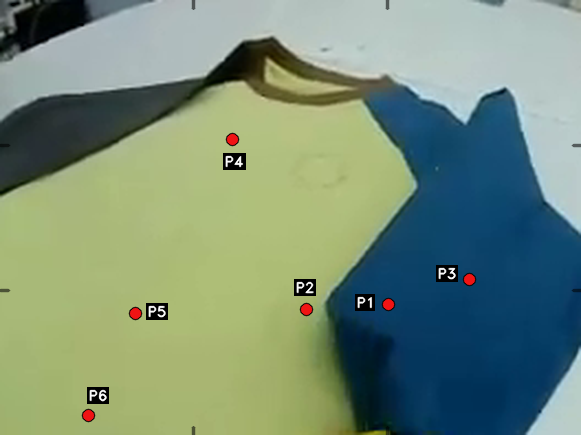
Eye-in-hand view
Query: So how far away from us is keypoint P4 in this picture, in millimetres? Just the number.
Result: 264
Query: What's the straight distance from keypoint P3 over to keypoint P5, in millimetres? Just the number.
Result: 130
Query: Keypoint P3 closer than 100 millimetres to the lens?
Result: No
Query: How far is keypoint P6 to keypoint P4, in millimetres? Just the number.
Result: 170
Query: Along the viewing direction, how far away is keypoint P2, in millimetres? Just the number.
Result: 171
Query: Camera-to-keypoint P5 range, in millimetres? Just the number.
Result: 176
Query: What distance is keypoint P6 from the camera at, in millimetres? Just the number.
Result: 143
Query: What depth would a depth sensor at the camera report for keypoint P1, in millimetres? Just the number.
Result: 156
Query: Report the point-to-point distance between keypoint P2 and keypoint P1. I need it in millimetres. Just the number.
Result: 32
